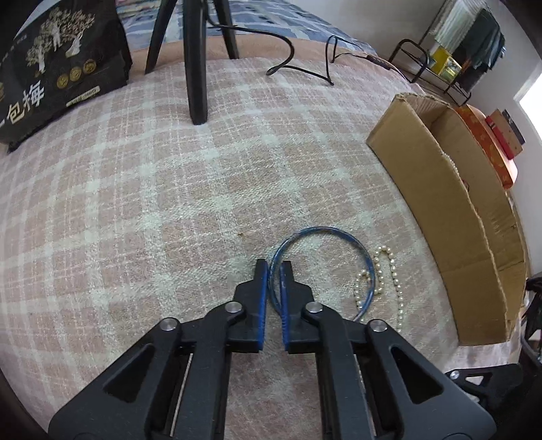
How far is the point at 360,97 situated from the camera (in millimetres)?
225

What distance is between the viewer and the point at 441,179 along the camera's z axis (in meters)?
0.12

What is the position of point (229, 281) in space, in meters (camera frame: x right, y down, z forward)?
(-0.023, 0.037, 0.110)

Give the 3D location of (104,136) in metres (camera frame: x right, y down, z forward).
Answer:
(-0.146, -0.067, 0.130)

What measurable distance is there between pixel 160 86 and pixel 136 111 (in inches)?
1.77

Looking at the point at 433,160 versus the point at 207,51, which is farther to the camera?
the point at 207,51

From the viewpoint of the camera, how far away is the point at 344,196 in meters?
0.15

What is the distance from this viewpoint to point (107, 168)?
12.0 cm

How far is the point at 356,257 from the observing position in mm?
131

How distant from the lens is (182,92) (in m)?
0.17

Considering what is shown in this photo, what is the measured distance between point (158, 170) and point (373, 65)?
436 millimetres

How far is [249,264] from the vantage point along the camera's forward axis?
0.381ft

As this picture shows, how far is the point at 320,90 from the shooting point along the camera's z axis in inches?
8.18

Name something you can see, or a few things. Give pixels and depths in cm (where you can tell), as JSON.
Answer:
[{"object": "cardboard box", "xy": [440, 189], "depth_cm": 12.1}, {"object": "checked blanket", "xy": [169, 203], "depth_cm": 12.1}, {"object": "blue bangle", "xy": [324, 233]}]

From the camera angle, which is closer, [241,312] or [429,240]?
[241,312]

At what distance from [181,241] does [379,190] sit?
0.514 ft

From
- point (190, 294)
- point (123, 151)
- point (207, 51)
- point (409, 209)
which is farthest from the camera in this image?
point (207, 51)

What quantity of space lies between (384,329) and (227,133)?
0.16 m
